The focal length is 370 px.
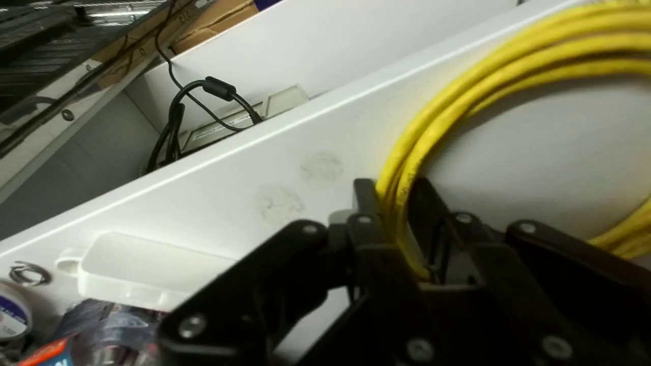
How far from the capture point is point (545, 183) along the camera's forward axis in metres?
0.17

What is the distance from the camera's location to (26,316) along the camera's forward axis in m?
0.21

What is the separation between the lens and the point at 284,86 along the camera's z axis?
0.49 metres

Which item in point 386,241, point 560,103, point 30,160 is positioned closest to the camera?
point 386,241

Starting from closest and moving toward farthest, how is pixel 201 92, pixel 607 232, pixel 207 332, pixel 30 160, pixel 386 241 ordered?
pixel 207 332 < pixel 386 241 < pixel 607 232 < pixel 30 160 < pixel 201 92

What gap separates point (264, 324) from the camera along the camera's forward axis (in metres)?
0.09

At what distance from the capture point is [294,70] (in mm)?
477

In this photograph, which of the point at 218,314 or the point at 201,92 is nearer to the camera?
the point at 218,314

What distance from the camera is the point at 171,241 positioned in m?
0.19

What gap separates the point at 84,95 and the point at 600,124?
1.273 ft

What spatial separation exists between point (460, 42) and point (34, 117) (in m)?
0.31

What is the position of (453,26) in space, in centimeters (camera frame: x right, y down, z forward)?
(15.5, -19.4, 45.7)

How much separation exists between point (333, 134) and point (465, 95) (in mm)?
53

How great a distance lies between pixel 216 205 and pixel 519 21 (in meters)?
0.15

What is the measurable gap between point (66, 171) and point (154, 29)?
0.768 ft

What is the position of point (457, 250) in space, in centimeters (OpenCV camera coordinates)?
(4.0, 2.0, 11.5)

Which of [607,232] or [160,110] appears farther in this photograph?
[160,110]

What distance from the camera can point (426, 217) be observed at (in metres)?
0.15

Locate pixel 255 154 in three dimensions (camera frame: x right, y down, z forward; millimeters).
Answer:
(-31, -13, 163)

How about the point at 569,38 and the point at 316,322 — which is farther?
the point at 316,322

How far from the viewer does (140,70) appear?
0.45 metres

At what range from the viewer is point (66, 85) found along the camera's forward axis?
12.84 inches
